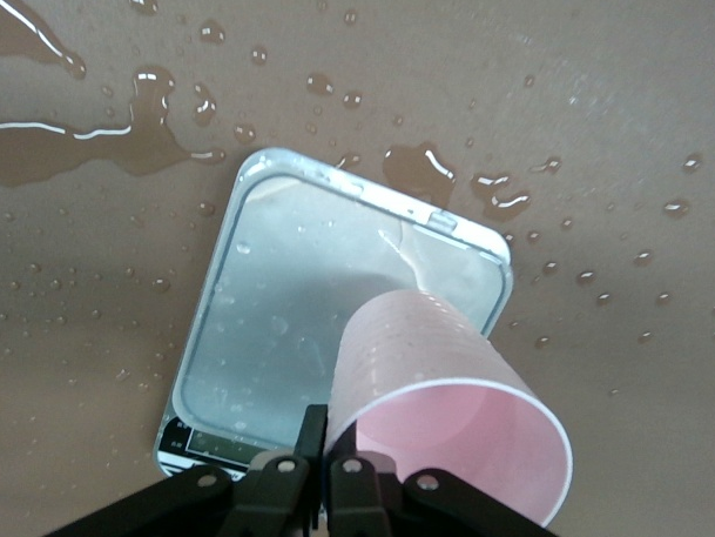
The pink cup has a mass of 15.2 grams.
Q: Could you figure out which of pixel (609,445) and pixel (485,302) is farther away?
A: Pixel (609,445), it's more distant.
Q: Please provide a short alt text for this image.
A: A gripper at a pink cup above a translucent tray-like object on a wet surface.
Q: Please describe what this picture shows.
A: A black gripper is positioned at a pink cup tilted over a translucent, rounded rectangular lid or tray on a brownish surface scattered with water droplets.
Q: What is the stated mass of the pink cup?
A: 15.2 grams
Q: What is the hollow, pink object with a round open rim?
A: A cup
